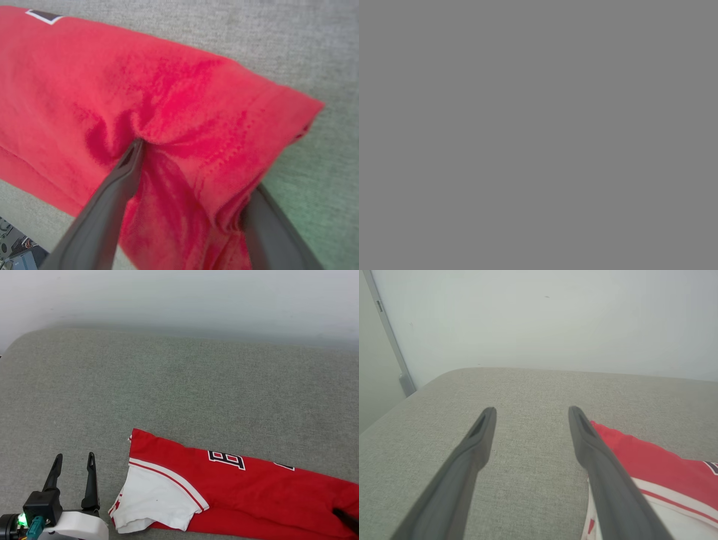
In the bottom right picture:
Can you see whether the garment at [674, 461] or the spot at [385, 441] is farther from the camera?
the spot at [385, 441]
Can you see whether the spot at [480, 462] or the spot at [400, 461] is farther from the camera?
the spot at [400, 461]
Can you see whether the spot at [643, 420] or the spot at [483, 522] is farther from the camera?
the spot at [643, 420]
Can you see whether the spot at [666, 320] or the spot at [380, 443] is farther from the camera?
the spot at [666, 320]
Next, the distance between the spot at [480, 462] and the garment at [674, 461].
23.2 cm
